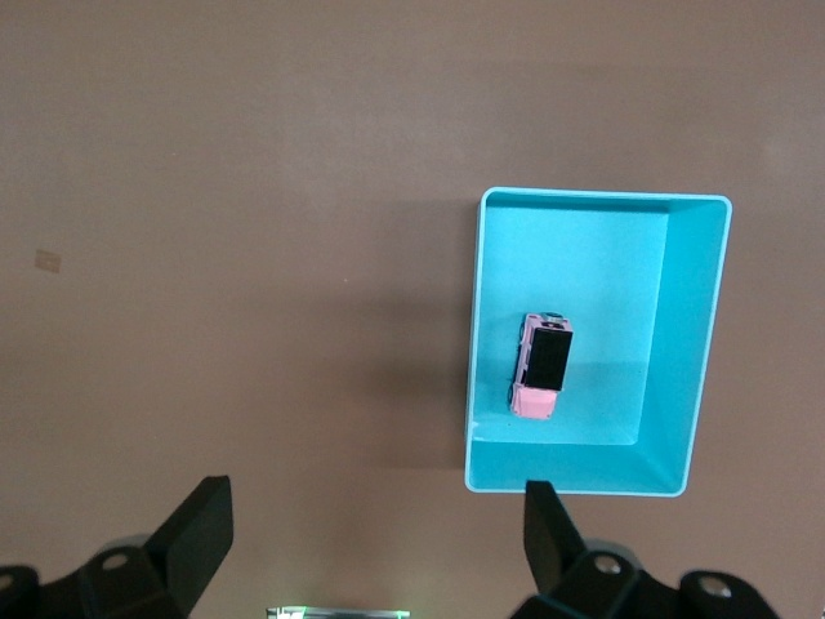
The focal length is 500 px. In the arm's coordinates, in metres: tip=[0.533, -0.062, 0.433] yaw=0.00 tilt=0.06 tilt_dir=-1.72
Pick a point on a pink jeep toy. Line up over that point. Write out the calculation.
Pink jeep toy: at (542, 365)
Spot straight below the gripper: (406, 295)
Gap right in the image ~ 0.150 m
Gap up in the image ~ -0.070 m
Image right, in the arm's axes = (cos(yaw), sin(yaw)) = (cos(0.00), sin(0.00)) = (1.000, 0.000)
Image up, in the arm's axes = (-sin(yaw), cos(yaw)) = (0.000, 1.000)
Move = gap right * image right + gap up * image up = 0.150 * (1.000, 0.000) + (-0.070) * (0.000, 1.000) = (0.150, -0.070) m
Target = tip + move = (0.533, -0.062) + (0.150, -0.070) = (0.683, -0.132) m
Length of the move = sqrt(0.150**2 + (-0.070)**2) = 0.166 m
Lined up before moving (within 0.02 m)? 0.166 >= 0.02, so no
